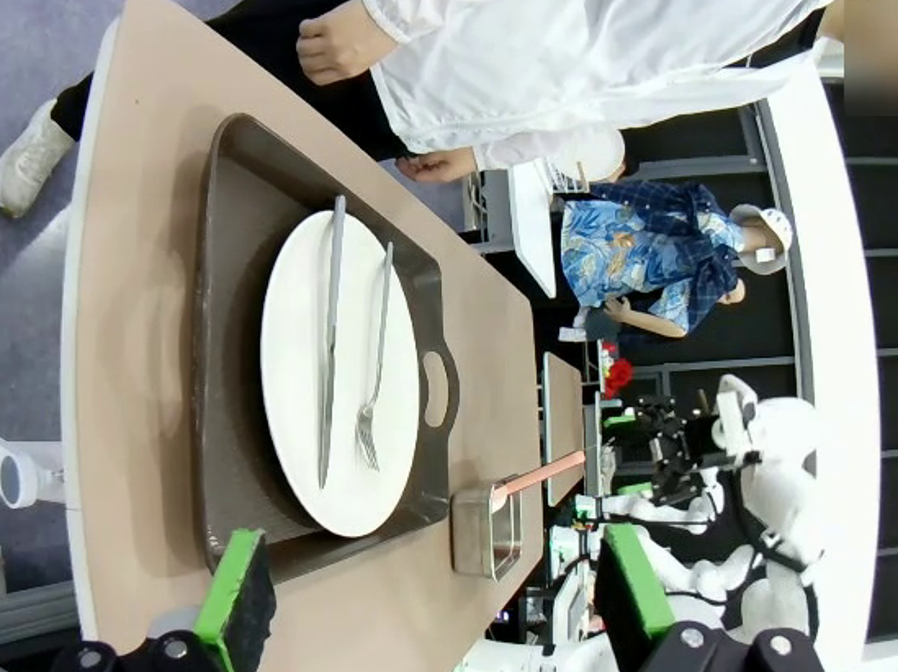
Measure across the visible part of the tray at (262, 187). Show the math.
Real span ≈ 28.5 cm
Edge pixels: (326, 174), (326, 564)
Span in the image = 564 - 174 = 390 px
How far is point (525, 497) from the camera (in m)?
1.161
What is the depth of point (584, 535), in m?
2.219
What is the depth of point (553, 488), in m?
2.185
